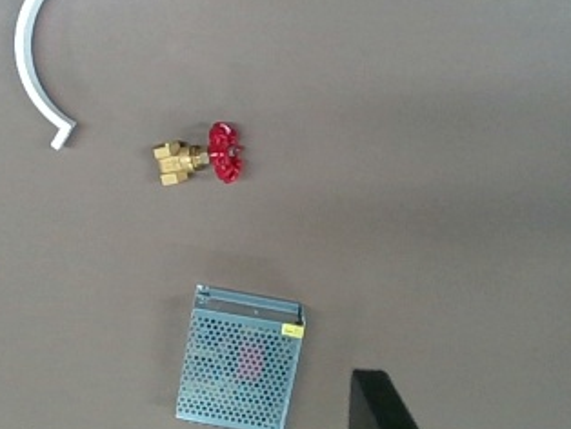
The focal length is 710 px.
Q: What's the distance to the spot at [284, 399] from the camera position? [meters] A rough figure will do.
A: Looking through the camera, the spot at [284, 399] is about 0.66m away.
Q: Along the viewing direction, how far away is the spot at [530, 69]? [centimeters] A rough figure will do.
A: The spot at [530, 69] is at a depth of 62cm.
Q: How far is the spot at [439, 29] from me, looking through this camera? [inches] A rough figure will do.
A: The depth of the spot at [439, 29] is 24in.
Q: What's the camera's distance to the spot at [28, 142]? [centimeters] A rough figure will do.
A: Seen from the camera, the spot at [28, 142] lies at a depth of 61cm.
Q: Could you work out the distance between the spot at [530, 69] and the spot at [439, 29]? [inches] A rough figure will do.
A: The segment joining the spot at [530, 69] and the spot at [439, 29] has a length of 3in.
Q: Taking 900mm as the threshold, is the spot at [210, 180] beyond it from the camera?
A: no
